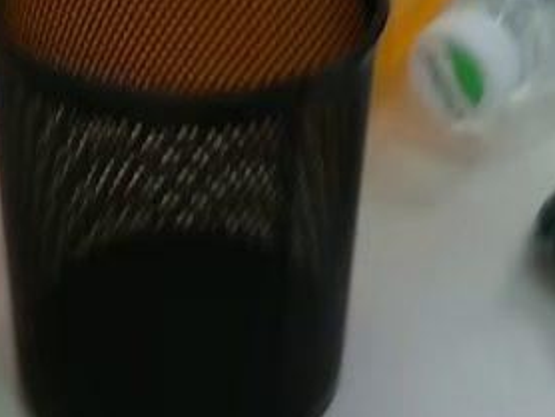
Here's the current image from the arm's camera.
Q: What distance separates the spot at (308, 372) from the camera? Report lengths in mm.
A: I'd say 279 millimetres.
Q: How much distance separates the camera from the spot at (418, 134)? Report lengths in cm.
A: That's 38.3 centimetres.
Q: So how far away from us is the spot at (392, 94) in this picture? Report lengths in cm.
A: I'd say 39.9 centimetres.
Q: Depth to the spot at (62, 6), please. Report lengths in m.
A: I'd say 0.270 metres.
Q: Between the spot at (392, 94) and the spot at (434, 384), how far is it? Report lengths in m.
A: The distance is about 0.127 metres.
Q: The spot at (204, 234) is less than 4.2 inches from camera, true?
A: No.
